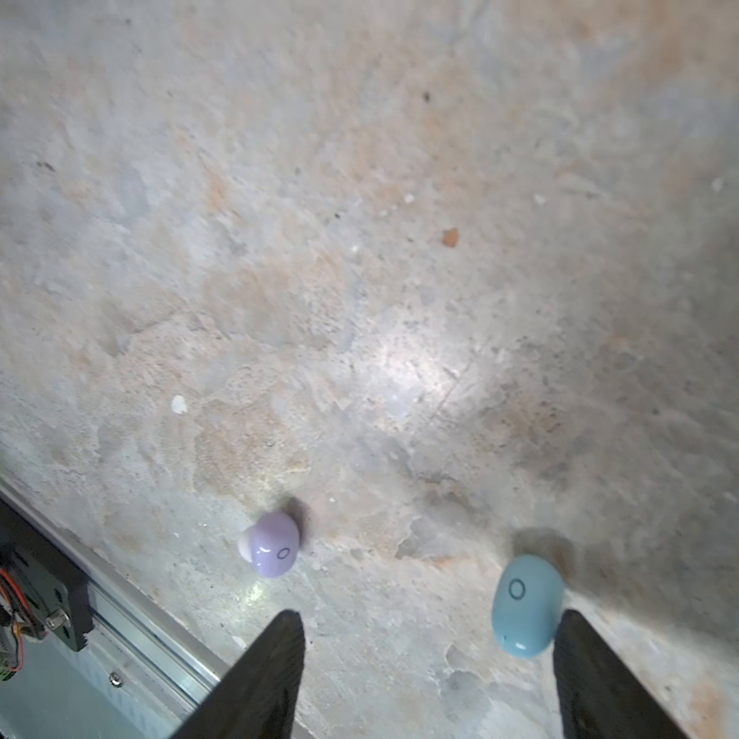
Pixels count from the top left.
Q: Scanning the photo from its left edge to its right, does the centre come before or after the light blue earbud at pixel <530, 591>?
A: before
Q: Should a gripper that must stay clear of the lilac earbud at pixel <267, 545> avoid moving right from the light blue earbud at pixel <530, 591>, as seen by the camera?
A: no
